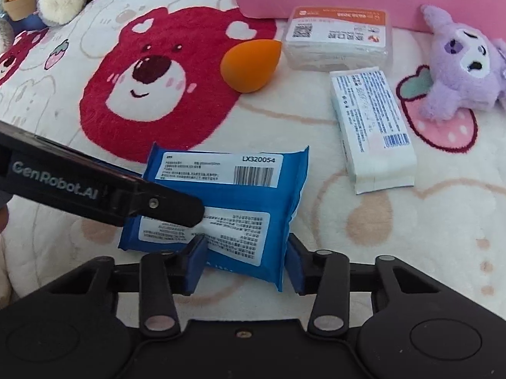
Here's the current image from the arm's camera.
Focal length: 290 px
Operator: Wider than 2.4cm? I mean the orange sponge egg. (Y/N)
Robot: Y
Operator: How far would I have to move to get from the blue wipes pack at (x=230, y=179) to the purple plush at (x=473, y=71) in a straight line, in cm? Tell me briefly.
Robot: I get 18.1cm.
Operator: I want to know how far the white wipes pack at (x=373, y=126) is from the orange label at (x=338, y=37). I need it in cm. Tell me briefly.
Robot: Roughly 8.1cm.
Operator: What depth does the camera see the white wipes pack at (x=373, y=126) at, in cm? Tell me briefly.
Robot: Roughly 16.0cm.
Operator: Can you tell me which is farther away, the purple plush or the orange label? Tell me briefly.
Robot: Looks like the orange label.
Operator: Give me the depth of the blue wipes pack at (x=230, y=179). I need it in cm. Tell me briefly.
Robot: Maybe 16.7cm.
